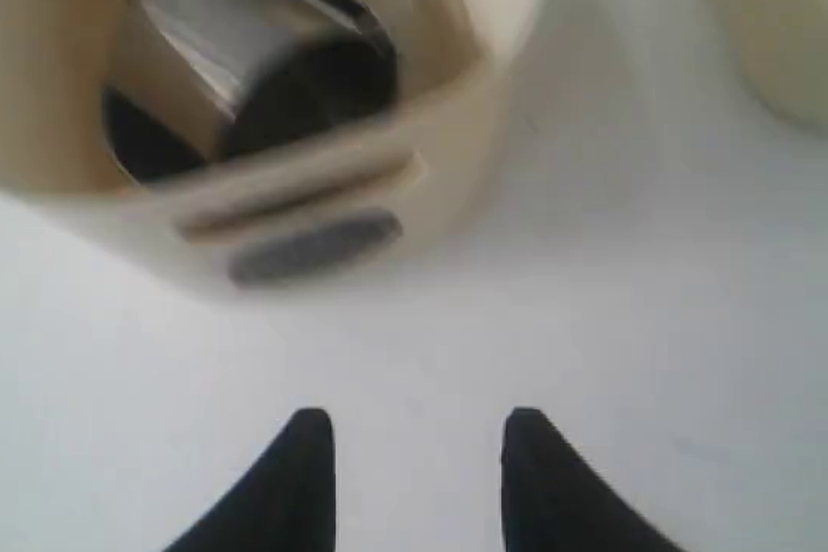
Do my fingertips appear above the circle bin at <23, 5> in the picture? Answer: No
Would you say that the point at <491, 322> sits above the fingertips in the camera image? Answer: Yes
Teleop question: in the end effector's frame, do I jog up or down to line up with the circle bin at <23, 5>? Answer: Up
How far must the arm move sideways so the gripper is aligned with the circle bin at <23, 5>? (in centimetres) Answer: Left: 14.8 centimetres
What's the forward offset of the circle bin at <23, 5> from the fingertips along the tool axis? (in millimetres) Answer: Around 204 millimetres
